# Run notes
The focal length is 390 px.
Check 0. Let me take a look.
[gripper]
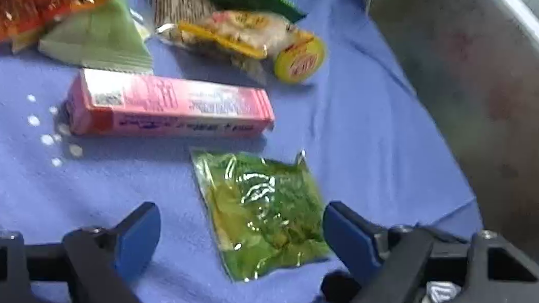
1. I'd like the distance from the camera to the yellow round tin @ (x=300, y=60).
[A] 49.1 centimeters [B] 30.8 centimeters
B
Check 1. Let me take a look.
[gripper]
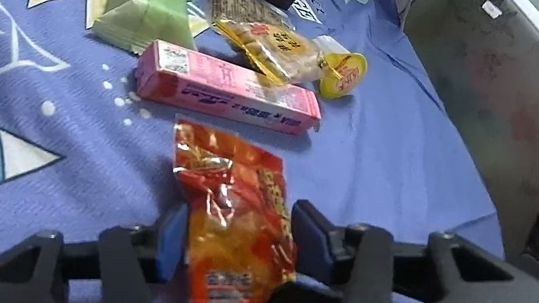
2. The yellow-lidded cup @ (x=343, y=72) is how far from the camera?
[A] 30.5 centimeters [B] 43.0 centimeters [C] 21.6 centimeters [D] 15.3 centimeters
A
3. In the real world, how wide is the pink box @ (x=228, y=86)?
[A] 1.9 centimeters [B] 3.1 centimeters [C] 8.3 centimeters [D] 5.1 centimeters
B
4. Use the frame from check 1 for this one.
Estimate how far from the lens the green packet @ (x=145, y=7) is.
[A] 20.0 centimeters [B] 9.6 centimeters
A
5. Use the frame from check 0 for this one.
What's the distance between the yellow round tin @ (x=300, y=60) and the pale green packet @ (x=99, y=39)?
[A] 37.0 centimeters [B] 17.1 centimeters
B
